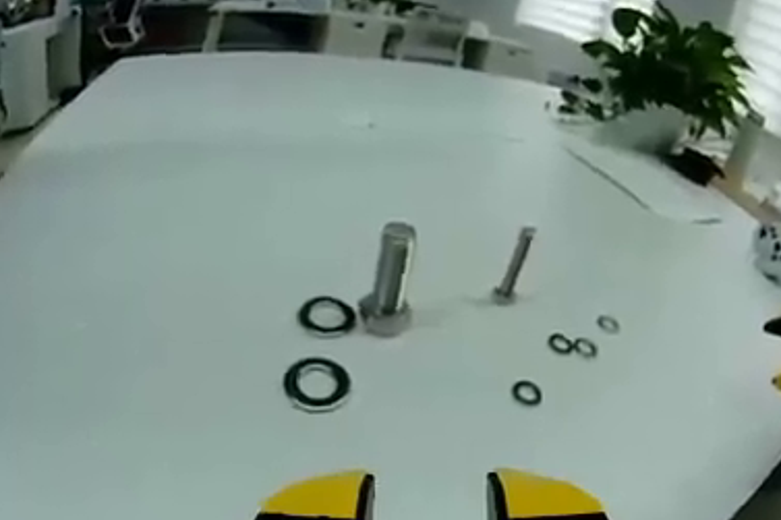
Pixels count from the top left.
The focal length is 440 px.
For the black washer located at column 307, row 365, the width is 36 millimeters.
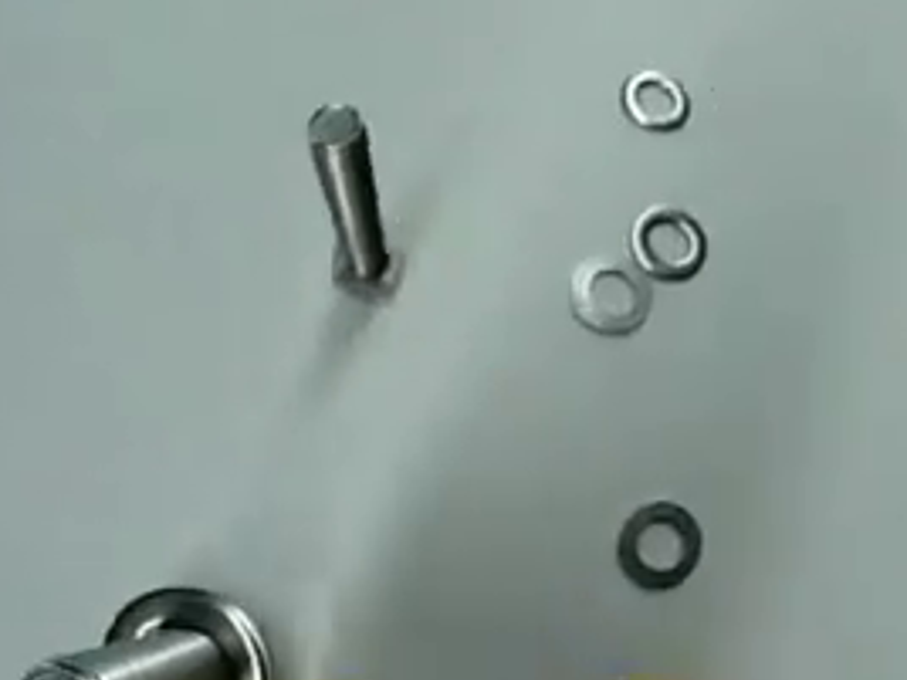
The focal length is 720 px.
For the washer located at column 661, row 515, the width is 20 millimeters.
